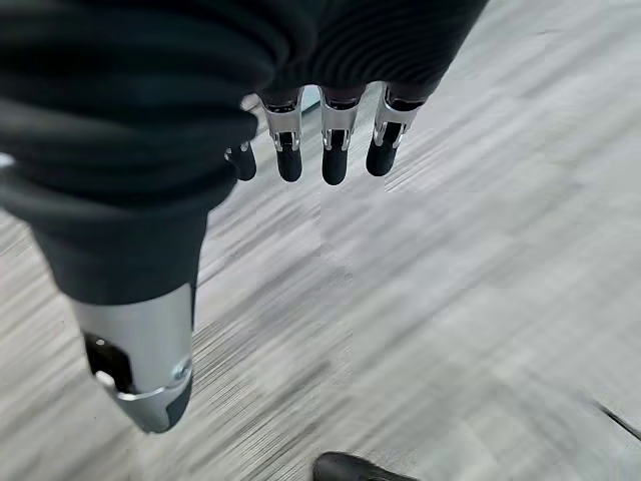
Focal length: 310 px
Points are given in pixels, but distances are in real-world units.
What's the distance between the spot at <158, 287> and the spot at <316, 72>? Tell me briefly.
~5.9cm
What's the distance between the spot at <182, 287> and the spot at <389, 309>? Tell me briefly.
~59.8cm
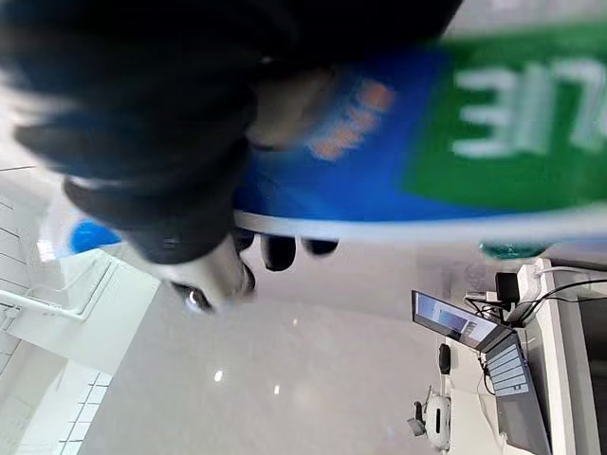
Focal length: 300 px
What's the distance between the spot at <31, 89> and the spot at <92, 152>? Tell me briefly.
~2.3cm
What's the distance between the spot at <151, 125> and the spot at <553, 388>? Tell me briefly.
~81.5cm
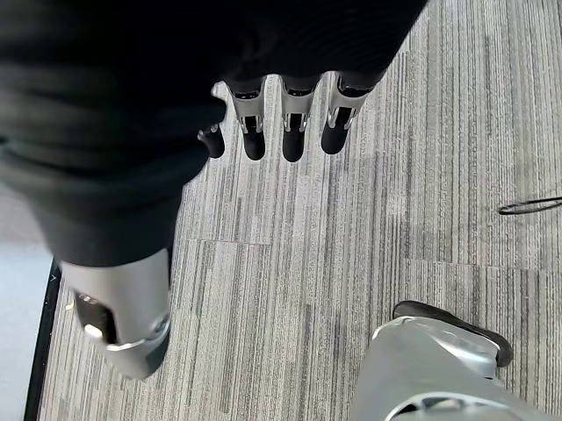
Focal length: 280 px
What's the distance between the spot at <469, 85> and the spot at <505, 229>? Tell me briefly.
~31.8cm
What's the distance between the spot at <532, 297> and the spot at <237, 210>? Tell me briefly.
~68.1cm
